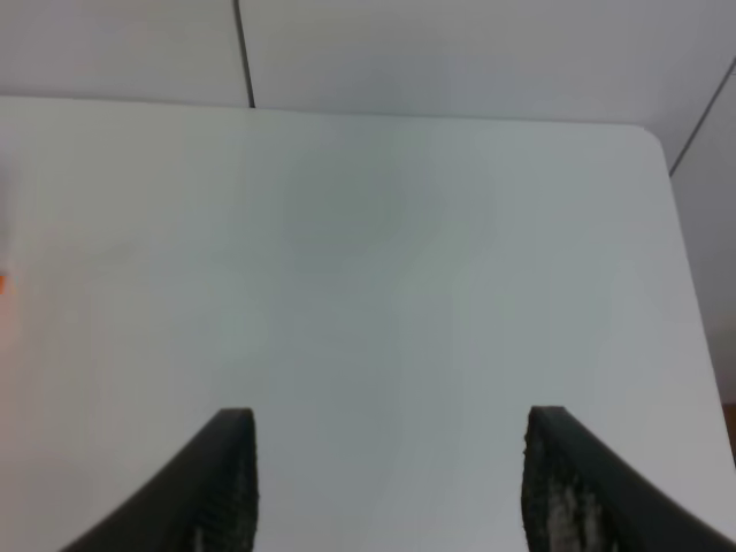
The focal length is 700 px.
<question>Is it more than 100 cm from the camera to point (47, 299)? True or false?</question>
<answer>false</answer>
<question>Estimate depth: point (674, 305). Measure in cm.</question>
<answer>about 52.7 cm</answer>
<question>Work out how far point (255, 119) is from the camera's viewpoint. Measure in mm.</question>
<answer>about 611 mm</answer>
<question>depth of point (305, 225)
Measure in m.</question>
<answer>about 0.552 m</answer>
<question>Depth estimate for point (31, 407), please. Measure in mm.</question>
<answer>about 465 mm</answer>
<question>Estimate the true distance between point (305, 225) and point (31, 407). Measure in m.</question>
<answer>about 0.229 m</answer>
